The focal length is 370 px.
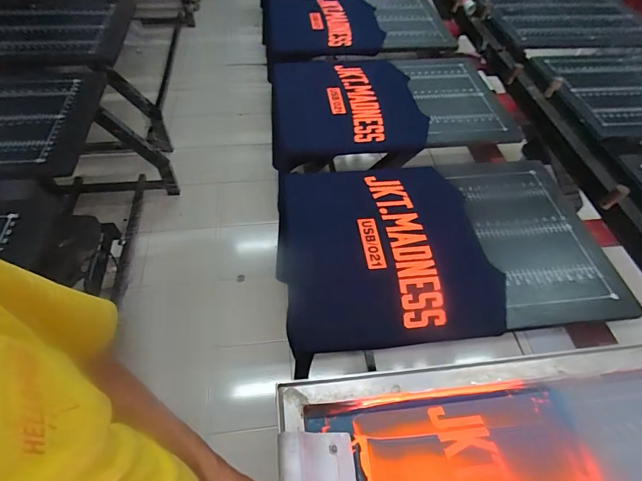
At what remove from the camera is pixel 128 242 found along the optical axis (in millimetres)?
1575

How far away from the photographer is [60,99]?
89.7cm

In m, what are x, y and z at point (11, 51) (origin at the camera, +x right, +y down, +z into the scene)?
(-0.832, -0.507, 1.007)

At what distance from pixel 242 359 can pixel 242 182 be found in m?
0.886

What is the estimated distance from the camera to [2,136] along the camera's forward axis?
0.814 meters

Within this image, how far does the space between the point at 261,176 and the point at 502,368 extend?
1538mm

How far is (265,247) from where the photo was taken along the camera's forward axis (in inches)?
62.89

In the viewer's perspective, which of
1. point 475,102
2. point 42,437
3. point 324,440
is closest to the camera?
point 42,437

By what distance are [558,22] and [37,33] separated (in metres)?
1.629

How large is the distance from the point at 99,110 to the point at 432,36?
3.820ft

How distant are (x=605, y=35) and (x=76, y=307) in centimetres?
162.5

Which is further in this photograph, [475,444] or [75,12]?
[75,12]

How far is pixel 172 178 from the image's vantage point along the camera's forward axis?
1.707 metres

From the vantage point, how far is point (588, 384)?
0.552 meters

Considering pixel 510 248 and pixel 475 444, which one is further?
pixel 510 248

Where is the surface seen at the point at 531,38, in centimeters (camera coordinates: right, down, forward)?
(67.2, -64.5, 119.9)

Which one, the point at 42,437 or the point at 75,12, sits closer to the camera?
the point at 42,437

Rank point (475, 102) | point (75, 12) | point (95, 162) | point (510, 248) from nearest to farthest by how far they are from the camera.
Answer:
1. point (510, 248)
2. point (475, 102)
3. point (75, 12)
4. point (95, 162)

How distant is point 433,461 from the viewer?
1.609ft

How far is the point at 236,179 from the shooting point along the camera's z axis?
1885 mm

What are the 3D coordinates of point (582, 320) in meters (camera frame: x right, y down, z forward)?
(0.439, 0.134, 0.623)

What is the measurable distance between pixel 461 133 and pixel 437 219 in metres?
0.284

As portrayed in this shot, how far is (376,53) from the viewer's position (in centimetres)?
118.3
